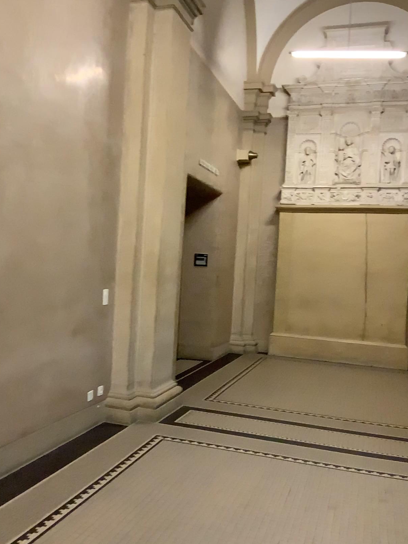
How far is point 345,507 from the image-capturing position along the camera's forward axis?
3397mm

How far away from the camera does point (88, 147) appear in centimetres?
455

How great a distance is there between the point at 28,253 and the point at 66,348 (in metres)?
0.97

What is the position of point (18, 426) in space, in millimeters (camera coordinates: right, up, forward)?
(-1305, -1089, 3742)

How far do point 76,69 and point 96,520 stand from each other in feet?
10.8

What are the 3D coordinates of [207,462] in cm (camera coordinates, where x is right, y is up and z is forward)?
(3, -144, 404)

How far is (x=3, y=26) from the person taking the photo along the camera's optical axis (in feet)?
11.0

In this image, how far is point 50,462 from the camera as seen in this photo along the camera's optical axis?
12.7ft

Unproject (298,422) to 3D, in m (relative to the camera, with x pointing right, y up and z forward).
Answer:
(0.88, -1.40, 4.99)

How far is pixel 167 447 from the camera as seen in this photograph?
4.31 m

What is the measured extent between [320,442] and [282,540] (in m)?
1.77

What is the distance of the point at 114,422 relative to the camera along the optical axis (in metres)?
4.84

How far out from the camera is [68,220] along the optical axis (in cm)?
427

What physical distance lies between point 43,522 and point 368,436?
294 cm

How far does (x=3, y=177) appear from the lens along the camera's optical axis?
344 centimetres

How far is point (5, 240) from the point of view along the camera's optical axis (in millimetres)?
3502
